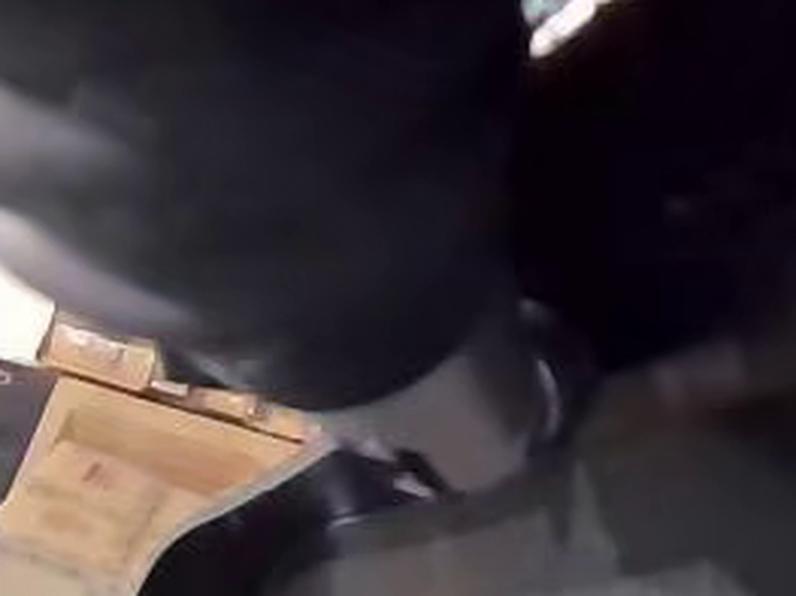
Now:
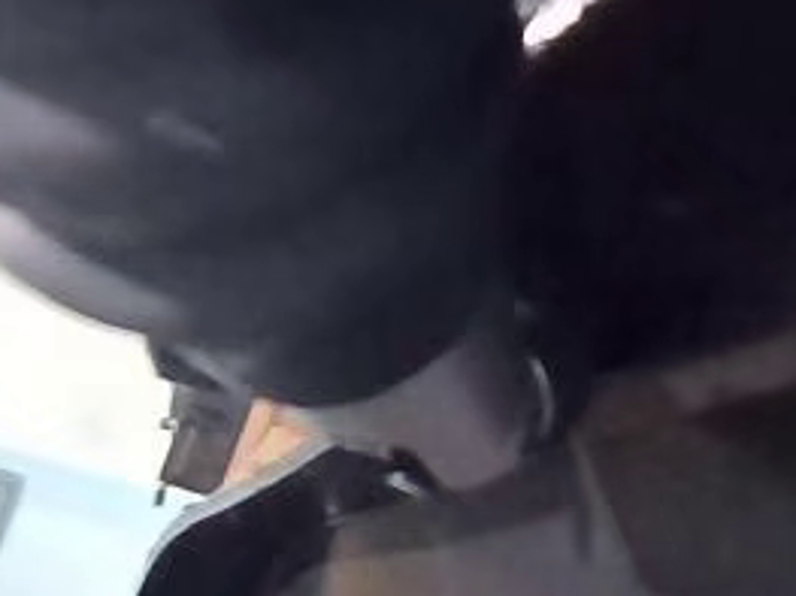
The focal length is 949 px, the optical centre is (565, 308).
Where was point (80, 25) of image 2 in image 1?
on the gripper
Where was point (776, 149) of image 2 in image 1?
on the gripper
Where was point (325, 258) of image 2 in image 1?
on the gripper
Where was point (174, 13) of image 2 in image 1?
on the gripper
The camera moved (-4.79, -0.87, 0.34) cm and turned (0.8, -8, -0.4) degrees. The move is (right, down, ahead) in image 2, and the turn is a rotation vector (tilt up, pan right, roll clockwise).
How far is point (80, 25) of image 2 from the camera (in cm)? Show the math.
Same point in image 1: it moves with the camera, so can't triangulate
Depth ~ 5.2 cm
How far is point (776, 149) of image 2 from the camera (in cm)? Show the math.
Same point in image 1: it moves with the camera, so can't triangulate
Depth ~ 9.4 cm
